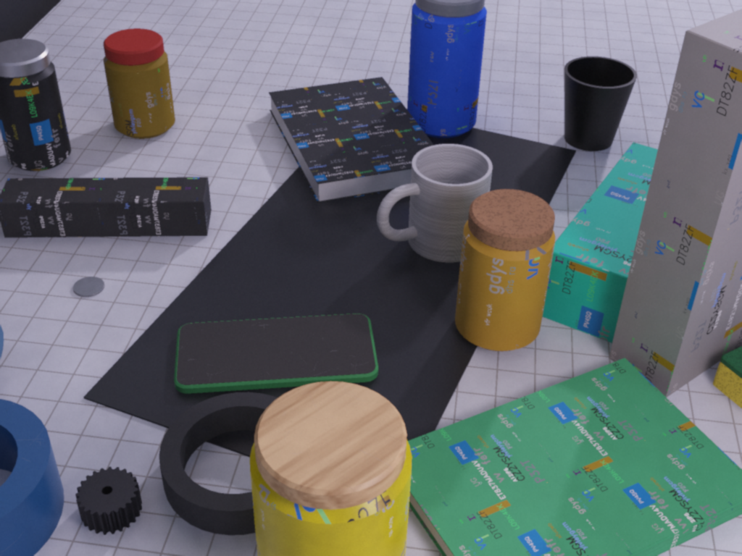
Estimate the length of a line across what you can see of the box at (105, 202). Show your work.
True size ≈ 5.3 cm
Opposite edges: (105, 177), (105, 236)
Size in the image = 236 - 177 = 59 px
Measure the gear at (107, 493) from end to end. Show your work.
True size ≈ 4.2 cm
Opposite edges: (102, 468), (115, 531)
Size in the image = sqrt((115 - 102)^2 + (531 - 468)^2) = 64 px
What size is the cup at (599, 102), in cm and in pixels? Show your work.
True size ≈ 9.8 cm
Opposite edges: (599, 151), (600, 57)
Size in the image = sqrt((600 - 599)^2 + (151 - 57)^2) = 94 px
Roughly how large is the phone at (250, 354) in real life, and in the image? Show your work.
True size ≈ 15.0 cm
Opposite edges: (175, 359), (374, 346)
Size in the image = sqrt((374 - 175)^2 + (359 - 346)^2) = 199 px
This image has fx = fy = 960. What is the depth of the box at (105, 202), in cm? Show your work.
Depth = focal length * true size / size in the image = 960 * 5.3 / 59 = 86.2 cm
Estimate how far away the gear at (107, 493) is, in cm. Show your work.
Depth = focal length * true size / size in the image = 960 * 4.2 / 64 = 63.0 cm
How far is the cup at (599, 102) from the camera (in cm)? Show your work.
Depth = focal length * true size / size in the image = 960 * 9.8 / 94 = 100.1 cm
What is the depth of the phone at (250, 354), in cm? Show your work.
Depth = focal length * true size / size in the image = 960 * 15.0 / 199 = 72.4 cm
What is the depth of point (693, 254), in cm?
63.4
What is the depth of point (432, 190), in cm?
79.0
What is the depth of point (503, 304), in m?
0.705
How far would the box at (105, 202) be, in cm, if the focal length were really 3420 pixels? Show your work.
Depth = focal length * true size / size in the image = 3420 * 5.3 / 59 = 307.2 cm
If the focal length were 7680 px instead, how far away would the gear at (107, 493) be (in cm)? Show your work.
Depth = focal length * true size / size in the image = 7680 * 4.2 / 64 = 504.0 cm
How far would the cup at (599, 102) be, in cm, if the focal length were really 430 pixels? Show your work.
Depth = focal length * true size / size in the image = 430 * 9.8 / 94 = 44.8 cm
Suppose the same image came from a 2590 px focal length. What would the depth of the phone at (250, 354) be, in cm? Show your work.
Depth = focal length * true size / size in the image = 2590 * 15.0 / 199 = 195.2 cm
